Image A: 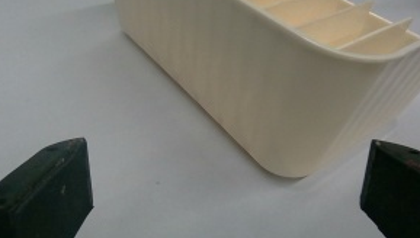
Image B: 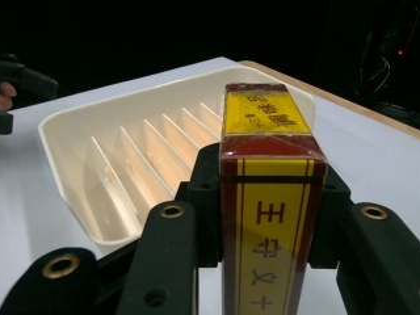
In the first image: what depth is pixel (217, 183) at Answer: 0.246 m
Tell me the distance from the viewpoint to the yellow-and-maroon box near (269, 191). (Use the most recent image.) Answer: 0.070 m
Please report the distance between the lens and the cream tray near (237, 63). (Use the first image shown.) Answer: 0.233 m
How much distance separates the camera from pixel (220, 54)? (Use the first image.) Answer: 0.245 m
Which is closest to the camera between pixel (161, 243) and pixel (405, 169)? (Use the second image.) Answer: pixel (161, 243)
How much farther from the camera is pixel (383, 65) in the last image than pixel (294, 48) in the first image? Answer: 1.390 m
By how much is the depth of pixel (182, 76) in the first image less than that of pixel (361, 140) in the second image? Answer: 0.059 m
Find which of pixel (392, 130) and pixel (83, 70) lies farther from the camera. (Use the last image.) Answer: pixel (83, 70)
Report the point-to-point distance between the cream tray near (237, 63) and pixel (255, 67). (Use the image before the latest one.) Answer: 0.017 m
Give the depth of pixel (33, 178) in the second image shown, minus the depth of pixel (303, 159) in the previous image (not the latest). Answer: 0.103 m
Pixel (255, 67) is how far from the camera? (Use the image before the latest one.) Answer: 0.221 m
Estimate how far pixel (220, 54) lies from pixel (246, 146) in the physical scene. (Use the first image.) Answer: 0.079 m
